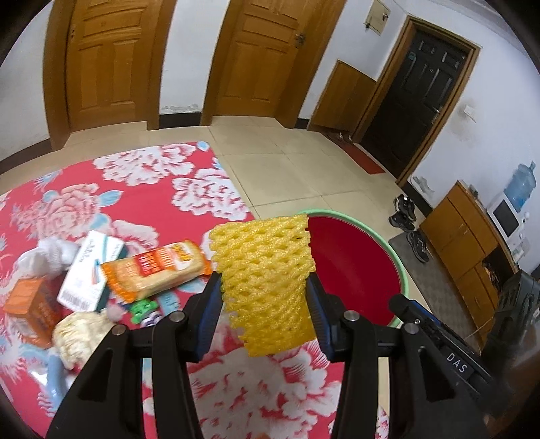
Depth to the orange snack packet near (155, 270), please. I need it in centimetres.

15.7 centimetres.

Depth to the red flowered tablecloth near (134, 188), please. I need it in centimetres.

24.5 centimetres.

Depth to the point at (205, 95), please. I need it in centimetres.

135.0 centimetres.

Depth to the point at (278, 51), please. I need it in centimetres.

144.8 centimetres.

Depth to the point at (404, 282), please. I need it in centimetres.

28.7 centimetres.

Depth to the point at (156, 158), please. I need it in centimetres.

29.9 centimetres.

